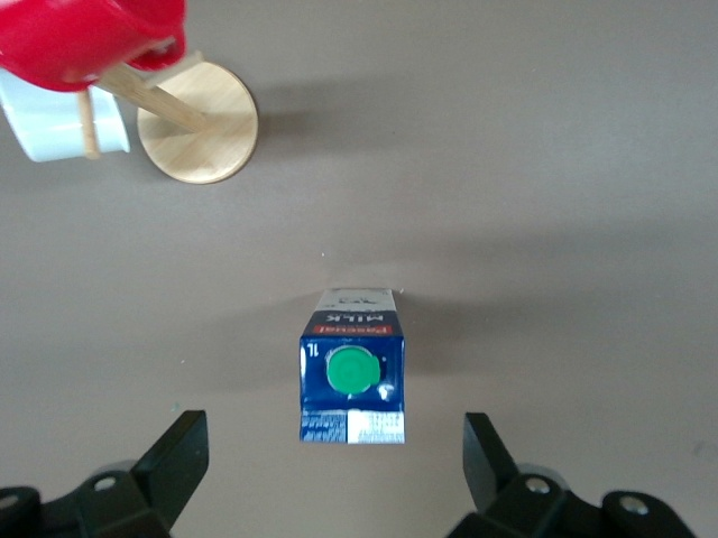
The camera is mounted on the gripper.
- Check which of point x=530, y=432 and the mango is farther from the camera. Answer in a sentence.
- I don't see a mango.
- What's the 3D distance point x=652, y=444 to point x=292, y=185? No need to be exact. Tell me briefly.
- Estimated: 52 cm.
- How much distance separates the camera from the milk? No need to be exact. Tell me briefly.
- Looks like 29 cm.
